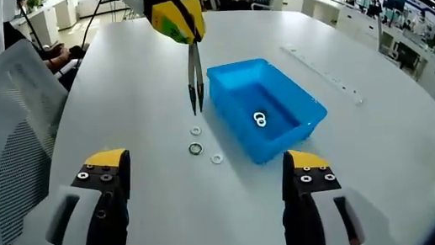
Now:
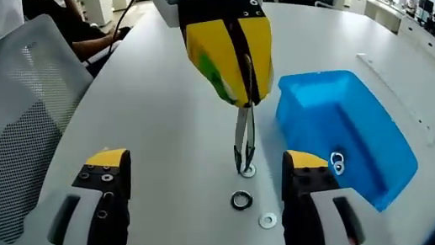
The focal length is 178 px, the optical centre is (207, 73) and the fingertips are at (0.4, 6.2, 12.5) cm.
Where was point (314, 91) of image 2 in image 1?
[235, 76]
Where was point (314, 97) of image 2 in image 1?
[236, 80]
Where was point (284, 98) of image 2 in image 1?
[212, 82]
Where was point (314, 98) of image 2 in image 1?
[236, 80]
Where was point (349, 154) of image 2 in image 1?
[270, 114]
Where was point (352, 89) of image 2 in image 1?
[268, 72]
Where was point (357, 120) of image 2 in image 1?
[275, 93]
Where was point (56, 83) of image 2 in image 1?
[38, 99]
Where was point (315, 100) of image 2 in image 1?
[238, 82]
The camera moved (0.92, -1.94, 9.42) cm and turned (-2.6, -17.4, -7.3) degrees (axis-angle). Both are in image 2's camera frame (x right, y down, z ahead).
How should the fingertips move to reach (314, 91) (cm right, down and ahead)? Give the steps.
Match in image 1: (235, 76)
Lens distortion: too large to triangulate
Depth by eye ≈ 18.9 cm
Right of the camera ≈ 13.0 cm
Down from the camera ≈ 2.2 cm
Offset = (right, down, depth) - fingertips = (13.0, 2.2, 18.9) - (0.4, 6.2, 12.5) = (12.6, -4.0, 6.4) cm
Between the fingers? no
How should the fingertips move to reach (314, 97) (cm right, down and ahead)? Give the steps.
Match in image 1: (236, 80)
Lens distortion: too large to triangulate
Depth by eye ≈ 19.4 cm
Right of the camera ≈ 13.3 cm
Down from the camera ≈ 3.0 cm
Offset = (right, down, depth) - fingertips = (13.3, 3.0, 19.4) - (0.4, 6.2, 12.5) = (12.9, -3.2, 6.9) cm
Between the fingers? no
